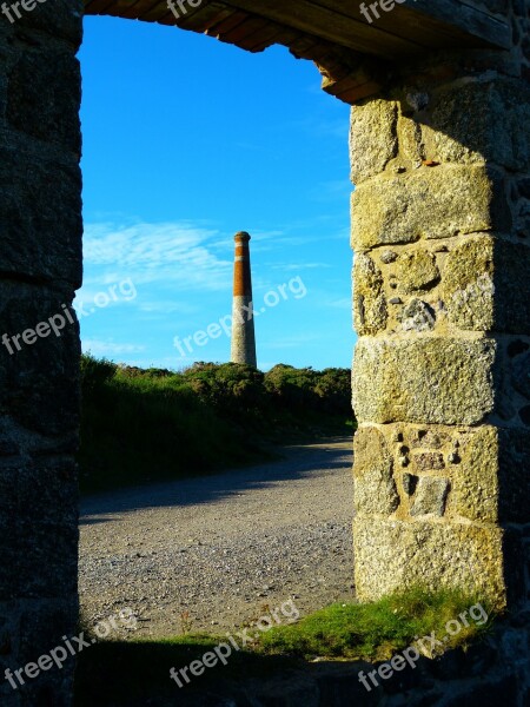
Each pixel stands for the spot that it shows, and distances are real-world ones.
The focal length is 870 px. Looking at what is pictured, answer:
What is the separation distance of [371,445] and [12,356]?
236 centimetres

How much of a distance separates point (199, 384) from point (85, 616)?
11.3 m

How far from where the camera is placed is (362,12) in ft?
12.7

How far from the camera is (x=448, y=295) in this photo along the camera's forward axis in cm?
421

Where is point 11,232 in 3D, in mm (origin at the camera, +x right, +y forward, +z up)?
(-711, 2432, 338)

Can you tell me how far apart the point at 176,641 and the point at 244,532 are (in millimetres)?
3266

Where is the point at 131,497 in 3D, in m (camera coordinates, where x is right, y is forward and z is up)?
(-1.45, 9.45, -1.57)

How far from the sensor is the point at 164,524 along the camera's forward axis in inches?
291

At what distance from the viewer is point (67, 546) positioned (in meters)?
2.50

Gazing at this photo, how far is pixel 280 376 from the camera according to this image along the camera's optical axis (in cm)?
1888

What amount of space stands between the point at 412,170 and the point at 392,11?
0.82 meters

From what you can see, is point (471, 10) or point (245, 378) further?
point (245, 378)

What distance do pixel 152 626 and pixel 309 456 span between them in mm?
9153

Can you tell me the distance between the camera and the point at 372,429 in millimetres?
4398

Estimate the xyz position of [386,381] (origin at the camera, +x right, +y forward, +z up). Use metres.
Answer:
(0.61, 4.35, -0.14)

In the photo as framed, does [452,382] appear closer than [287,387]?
Yes

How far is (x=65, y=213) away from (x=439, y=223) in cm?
223

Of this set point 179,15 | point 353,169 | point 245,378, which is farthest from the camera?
point 245,378

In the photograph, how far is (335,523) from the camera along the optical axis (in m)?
7.04

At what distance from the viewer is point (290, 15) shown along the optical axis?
383 cm

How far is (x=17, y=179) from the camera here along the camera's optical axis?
96.9 inches

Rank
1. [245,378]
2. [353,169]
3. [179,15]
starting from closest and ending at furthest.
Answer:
1. [179,15]
2. [353,169]
3. [245,378]

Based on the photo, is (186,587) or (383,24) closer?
(383,24)
